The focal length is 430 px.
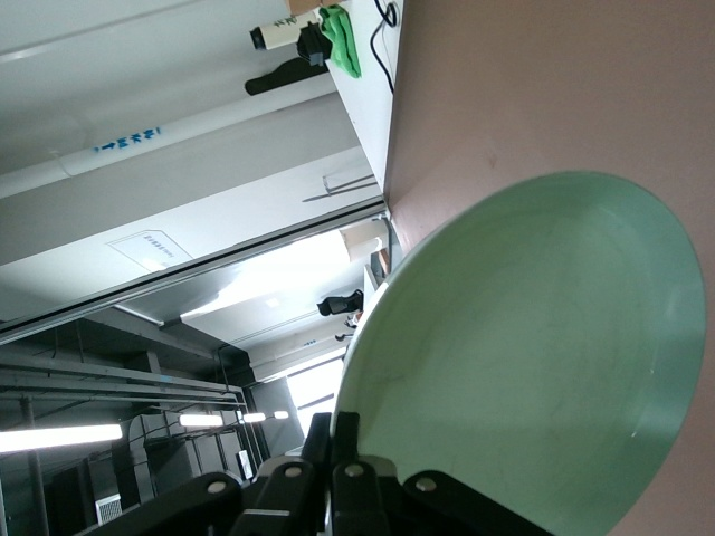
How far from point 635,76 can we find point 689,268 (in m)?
0.184

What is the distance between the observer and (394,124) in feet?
2.881

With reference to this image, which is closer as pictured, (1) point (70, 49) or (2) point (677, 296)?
(2) point (677, 296)

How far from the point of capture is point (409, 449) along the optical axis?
0.580 ft

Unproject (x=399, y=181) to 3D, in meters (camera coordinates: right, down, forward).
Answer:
(0.089, -0.212, 1.004)

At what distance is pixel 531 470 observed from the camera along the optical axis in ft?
0.672

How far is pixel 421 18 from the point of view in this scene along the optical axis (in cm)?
58.2

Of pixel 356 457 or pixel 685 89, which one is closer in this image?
pixel 356 457

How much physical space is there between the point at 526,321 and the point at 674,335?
0.070m

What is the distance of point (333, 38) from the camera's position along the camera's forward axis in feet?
3.453

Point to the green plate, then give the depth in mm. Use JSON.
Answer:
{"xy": [525, 357], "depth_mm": 189}

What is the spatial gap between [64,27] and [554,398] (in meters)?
2.642

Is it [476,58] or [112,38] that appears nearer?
[476,58]

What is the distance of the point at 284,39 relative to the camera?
135.3 cm

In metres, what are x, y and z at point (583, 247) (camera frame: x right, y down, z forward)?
(0.089, -0.010, 0.172)

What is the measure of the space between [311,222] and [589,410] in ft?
3.638

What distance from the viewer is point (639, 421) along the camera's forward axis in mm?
204

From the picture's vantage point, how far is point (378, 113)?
39.11 inches
